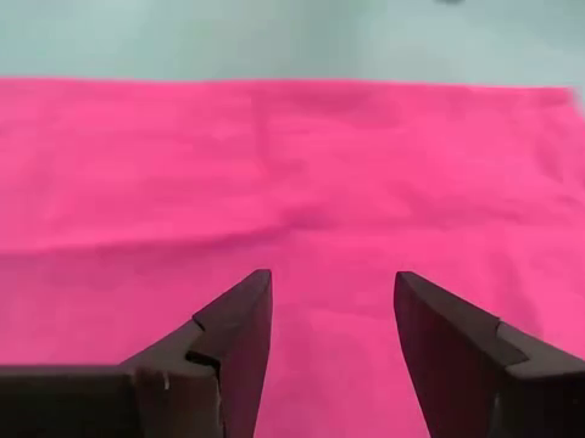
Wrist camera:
point <399, 254> camera distance	20 centimeters
depth order point <384, 273> vs point <243, 308> - farther	point <384, 273>
which nearer point <410, 296> or point <5, 211>	point <410, 296>
distance between point <384, 273> and point <410, 296>	11 centimeters
depth reading for point <246, 329>	7 centimeters
depth of point <254, 372>	9 centimeters
estimated 3D distance, point <243, 308> to point <5, 211>	17 centimeters
